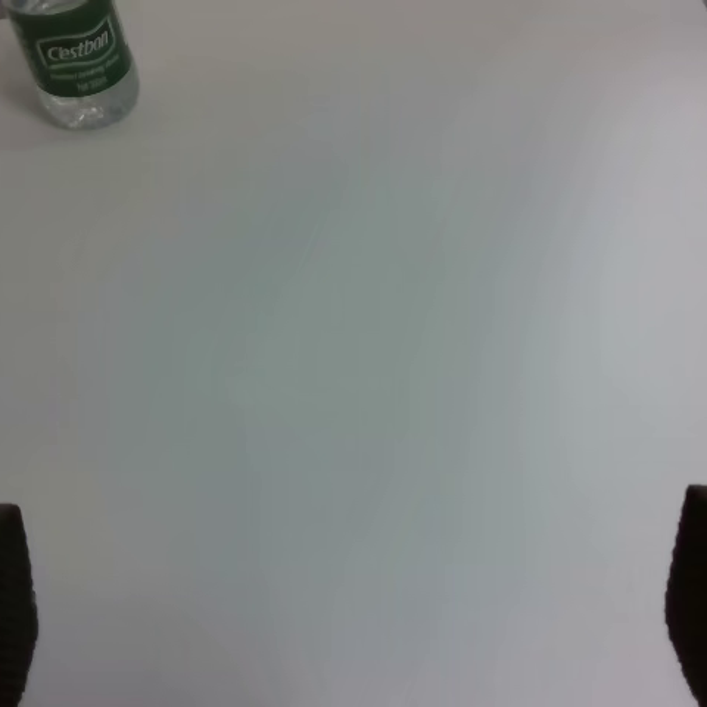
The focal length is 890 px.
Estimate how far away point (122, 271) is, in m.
0.430
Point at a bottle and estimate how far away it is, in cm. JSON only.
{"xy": [75, 64], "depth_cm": 45.1}
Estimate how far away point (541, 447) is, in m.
0.359
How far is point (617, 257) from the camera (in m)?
0.423
